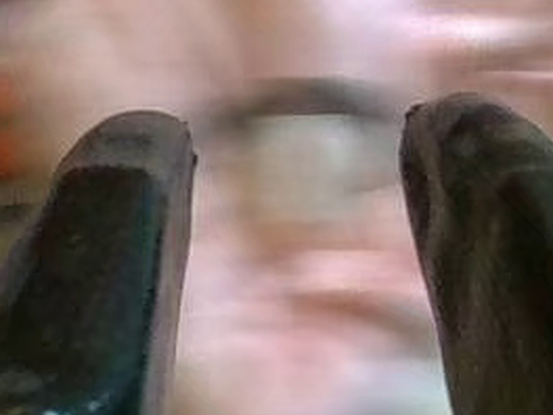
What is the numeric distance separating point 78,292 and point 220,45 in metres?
0.171

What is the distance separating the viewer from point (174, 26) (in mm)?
223

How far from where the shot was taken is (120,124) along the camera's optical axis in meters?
0.089

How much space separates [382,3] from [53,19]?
92 millimetres

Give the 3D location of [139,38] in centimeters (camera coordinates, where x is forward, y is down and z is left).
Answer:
(22.3, -4.6, 3.8)

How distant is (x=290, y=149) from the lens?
225mm

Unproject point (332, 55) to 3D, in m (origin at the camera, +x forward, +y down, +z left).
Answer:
(0.225, -0.041, -0.014)

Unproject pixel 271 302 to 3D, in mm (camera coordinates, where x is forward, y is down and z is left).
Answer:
(217, 24, 2)

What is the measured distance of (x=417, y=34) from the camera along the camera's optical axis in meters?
0.236

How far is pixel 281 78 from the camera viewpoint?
22.4 cm

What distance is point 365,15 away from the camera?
0.229 meters

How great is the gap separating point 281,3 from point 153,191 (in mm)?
162

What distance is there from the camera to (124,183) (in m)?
0.072

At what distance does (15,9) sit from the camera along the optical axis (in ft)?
0.814

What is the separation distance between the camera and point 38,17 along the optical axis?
23.4 centimetres
